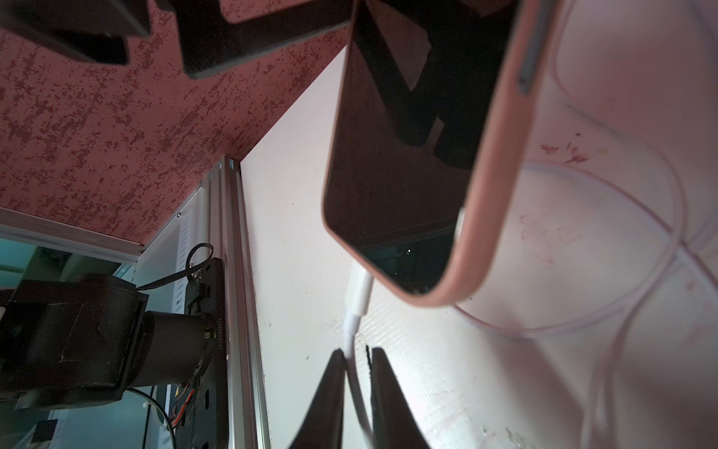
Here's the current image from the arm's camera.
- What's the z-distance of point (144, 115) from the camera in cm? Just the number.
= 38.5
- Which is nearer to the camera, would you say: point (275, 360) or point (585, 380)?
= point (585, 380)
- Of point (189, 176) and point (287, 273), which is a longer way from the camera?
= point (189, 176)
